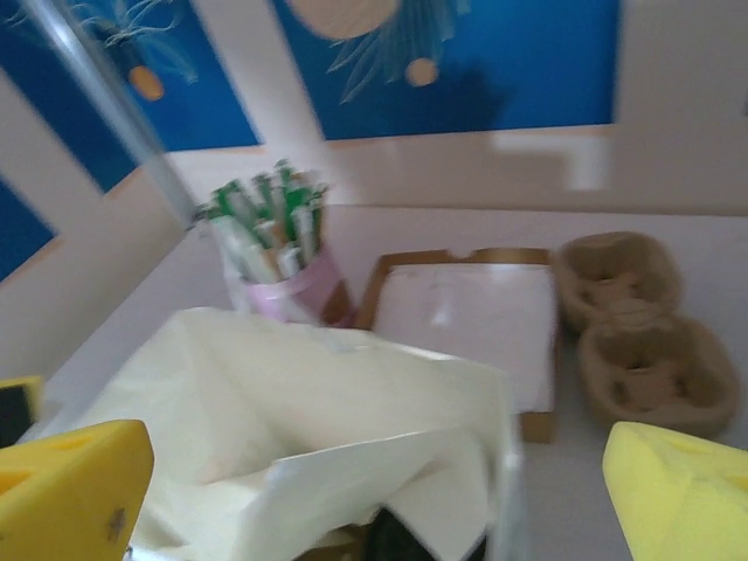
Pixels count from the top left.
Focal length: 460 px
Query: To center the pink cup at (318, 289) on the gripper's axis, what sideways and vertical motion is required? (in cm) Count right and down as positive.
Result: (-6.1, 15.5)
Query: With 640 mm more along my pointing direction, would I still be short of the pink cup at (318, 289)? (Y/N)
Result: N
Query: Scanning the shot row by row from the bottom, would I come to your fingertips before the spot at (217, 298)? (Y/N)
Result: Y
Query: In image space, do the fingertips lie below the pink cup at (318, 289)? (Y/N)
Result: Y
